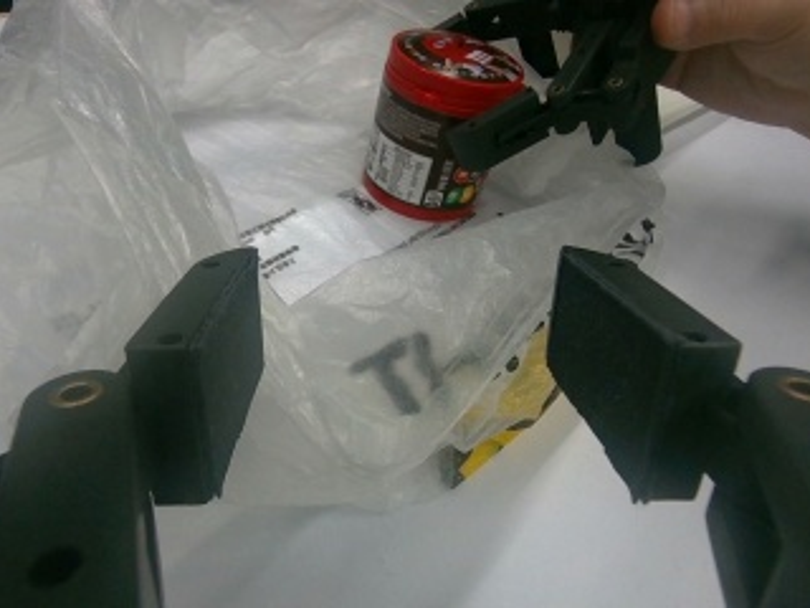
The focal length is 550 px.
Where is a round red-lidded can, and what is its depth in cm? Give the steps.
Position in the image: (451, 74)
Opposite edges: (414, 215), (465, 37)
Size in pixels = √((465 − 414)² + (215 − 37)²) = 185 px
Physical size ≈ 8.7 cm
Distance from the camera = focal length × physical size ÷ size in pixels = 550 × 8.7 ÷ 185 = 25.9 cm
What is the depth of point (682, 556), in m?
0.180
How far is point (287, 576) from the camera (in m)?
0.153
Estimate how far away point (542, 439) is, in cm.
20.4
